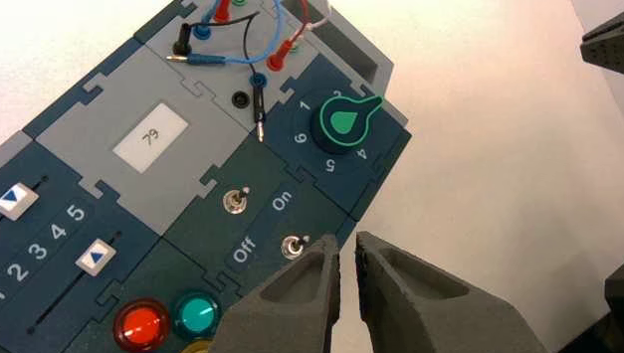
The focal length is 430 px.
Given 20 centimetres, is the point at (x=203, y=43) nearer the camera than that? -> no
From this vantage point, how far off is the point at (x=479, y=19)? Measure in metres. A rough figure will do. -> about 0.59 metres
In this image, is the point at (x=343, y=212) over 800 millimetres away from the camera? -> no
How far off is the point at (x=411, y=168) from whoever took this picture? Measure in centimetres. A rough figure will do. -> about 48 centimetres
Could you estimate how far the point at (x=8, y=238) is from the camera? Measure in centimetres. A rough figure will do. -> about 26 centimetres
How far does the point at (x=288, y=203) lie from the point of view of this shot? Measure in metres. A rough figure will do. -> about 0.33 metres
